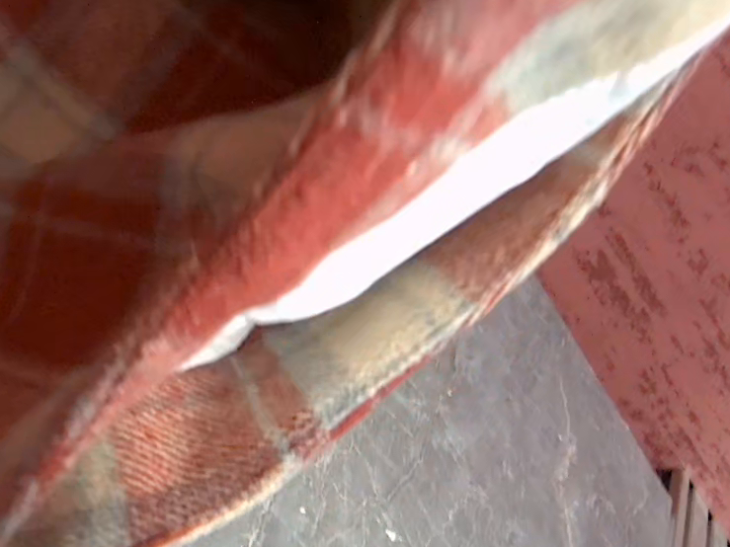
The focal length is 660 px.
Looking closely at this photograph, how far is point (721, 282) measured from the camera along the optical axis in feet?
2.300

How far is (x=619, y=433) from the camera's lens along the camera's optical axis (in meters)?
0.663

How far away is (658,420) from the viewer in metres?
0.747

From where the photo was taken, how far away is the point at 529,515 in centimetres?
46.6

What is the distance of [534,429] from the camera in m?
0.530

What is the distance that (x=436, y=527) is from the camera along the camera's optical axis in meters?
0.377

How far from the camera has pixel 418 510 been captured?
0.368 metres

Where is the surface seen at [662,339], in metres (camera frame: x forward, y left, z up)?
(0.727, -0.250, -0.059)

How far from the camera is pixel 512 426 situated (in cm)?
50.3

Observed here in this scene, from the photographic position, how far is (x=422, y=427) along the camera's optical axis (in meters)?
0.411

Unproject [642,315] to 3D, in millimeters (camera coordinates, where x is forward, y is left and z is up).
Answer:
(727, -235, -39)
